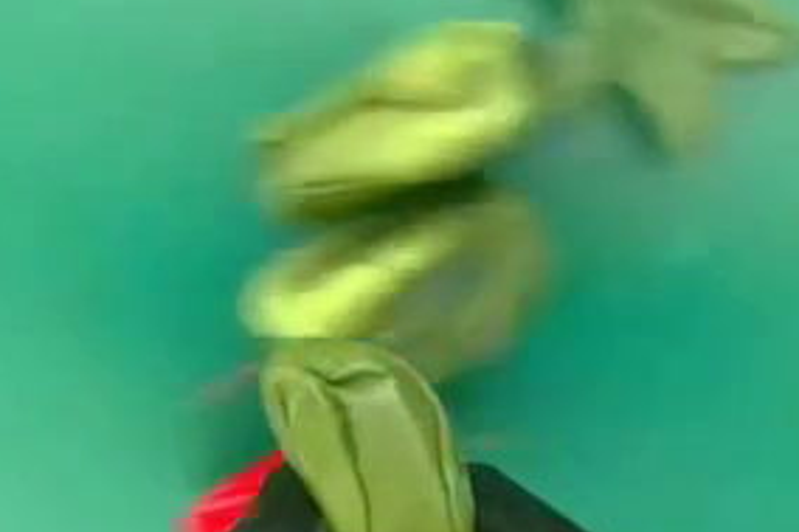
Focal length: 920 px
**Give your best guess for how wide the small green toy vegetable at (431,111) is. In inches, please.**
Somewhere near 0.7 inches.

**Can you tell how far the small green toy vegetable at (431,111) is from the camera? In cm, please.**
11.8 centimeters or so.

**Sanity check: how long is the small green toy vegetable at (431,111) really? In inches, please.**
Looks like 1.6 inches.

